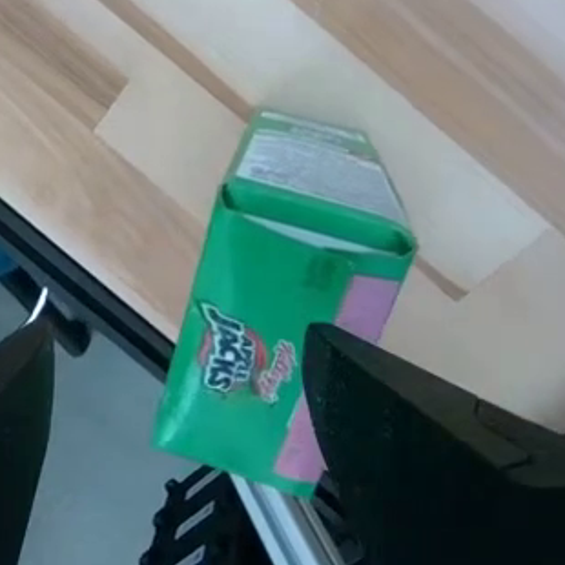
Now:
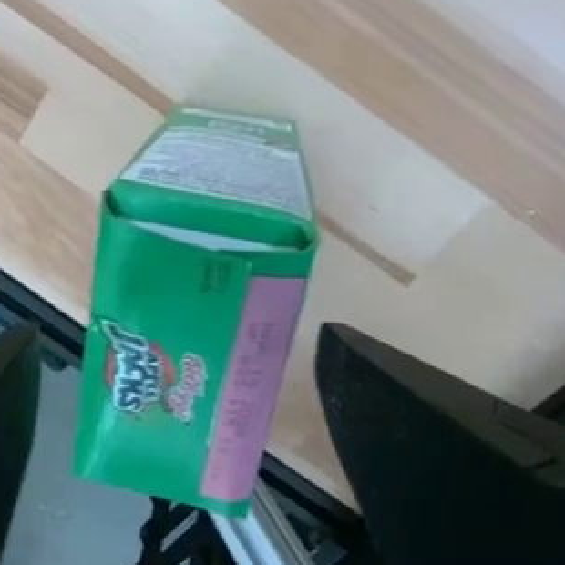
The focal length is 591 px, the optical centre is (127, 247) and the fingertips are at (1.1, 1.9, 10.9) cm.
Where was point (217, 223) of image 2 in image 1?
[323, 223]
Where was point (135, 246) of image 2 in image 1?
[245, 238]
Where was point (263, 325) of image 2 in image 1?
[357, 321]
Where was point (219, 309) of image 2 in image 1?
[318, 302]
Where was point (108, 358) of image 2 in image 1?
[205, 338]
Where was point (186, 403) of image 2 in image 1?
[273, 387]
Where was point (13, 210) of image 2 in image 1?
[81, 194]
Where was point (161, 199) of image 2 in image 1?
[272, 197]
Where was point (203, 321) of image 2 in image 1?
[301, 312]
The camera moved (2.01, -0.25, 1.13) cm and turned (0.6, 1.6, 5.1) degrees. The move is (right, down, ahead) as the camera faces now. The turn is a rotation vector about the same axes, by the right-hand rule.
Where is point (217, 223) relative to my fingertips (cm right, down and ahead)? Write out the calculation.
Same point in image 1: (323, 223)
Lens distortion: small
Corrected for the turn = (323, 223) rotated by (-0.6, -1.6, -5.1) degrees = (302, 213)
Shift in x = 302 - 217 = 85 px
Pixels from centre = 302 - 127 = 175 px
Depth = (focal length · move right - pixels from centre · move ahead) / shift = (591 · 2.01 - 175 · 1.13) / 85 = (1187.91 - 197.75) / 85 = 990.16 / 85 = 11.6 cm
Right of the camera = (x - centre x) · depth / focal length = (217 - 127) · 11.6 / 591 = 1.8 cm
Down from the camera = (y - centre y) · depth / focal length = (223 - 247) · 11.6 / 591 = -0.5 cm
From the fingertips = (right, down, depth) - fingertips = (1.8, -0.5, 11.6) - (1.1, 1.9, 10.9) = (0.7, -2.4, 0.7) cm
Would closing now pinch that exact spot? no
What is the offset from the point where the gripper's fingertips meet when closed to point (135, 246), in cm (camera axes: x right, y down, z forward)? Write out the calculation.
Same point in image 1: (245, 238)
Lens distortion: small
Corrected for the turn = (245, 238) rotated by (-0.6, -1.6, -5.1) degrees = (227, 235)
Shift in x = 227 - 135 = 92 px
Pixels from centre = 227 - 127 = 100 px
Depth = (focal length · move right - pixels from centre · move ahead) / shift = (591 · 2.01 - 100 · 1.13) / 92 = (1187.91 - 113) / 92 = 1074.91 / 92 = 11.7 cm
Right of the camera = (x - centre x) · depth / focal length = (135 - 127) · 11.7 / 591 = 0.2 cm
Down from the camera = (y - centre y) · depth / focal length = (246 - 247) · 11.7 / 591 = 0.0 cm
From the fingertips = (right, down, depth) - fingertips = (0.2, 0.0, 11.7) - (1.1, 1.9, 10.9) = (-0.9, -1.9, 0.8) cm
Would closing now pinch that exact spot? maybe
